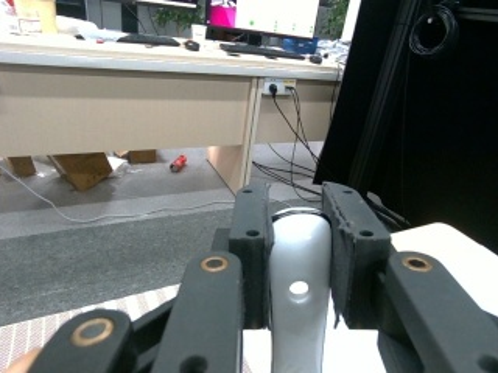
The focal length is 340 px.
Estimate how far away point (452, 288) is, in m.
0.057
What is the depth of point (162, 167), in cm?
211.9
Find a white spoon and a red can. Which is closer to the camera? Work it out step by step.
White spoon: pixel (298, 269), depth ≈ 7.9 cm
Red can: pixel (179, 162), depth ≈ 210.6 cm
Comparison: 7.9 < 210.6
Closer: white spoon
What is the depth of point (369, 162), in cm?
159.6
